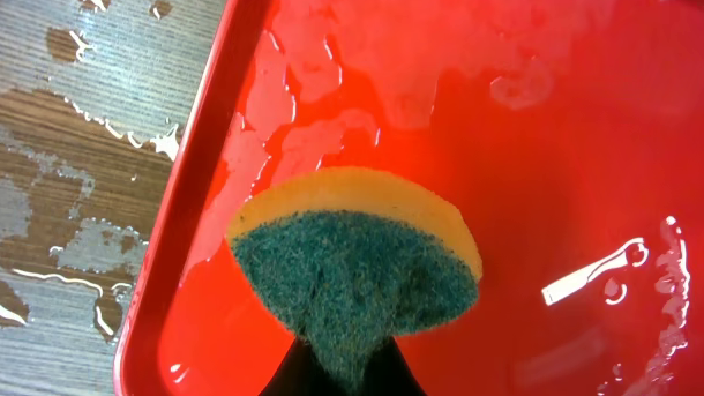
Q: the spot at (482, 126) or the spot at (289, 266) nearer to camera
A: spot at (289, 266)
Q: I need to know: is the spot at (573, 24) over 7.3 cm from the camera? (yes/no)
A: yes
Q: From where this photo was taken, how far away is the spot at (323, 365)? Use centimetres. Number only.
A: 6.5
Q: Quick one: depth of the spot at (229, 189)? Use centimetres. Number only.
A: 17.4
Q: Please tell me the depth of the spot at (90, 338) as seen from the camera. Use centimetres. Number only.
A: 17.7
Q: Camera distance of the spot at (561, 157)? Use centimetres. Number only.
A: 18.7
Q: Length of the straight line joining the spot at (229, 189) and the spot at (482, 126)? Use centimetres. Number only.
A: 12.5
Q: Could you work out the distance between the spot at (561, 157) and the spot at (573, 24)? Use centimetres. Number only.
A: 6.4
